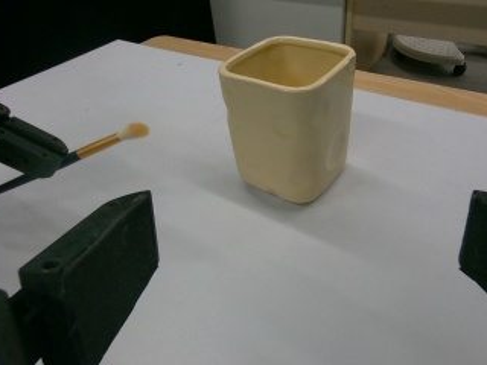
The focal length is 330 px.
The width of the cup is ninety-five millimetres.
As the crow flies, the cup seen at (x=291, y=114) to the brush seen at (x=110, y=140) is one hundred twenty-six millimetres.
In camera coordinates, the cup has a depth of two hundred fifteen millimetres.
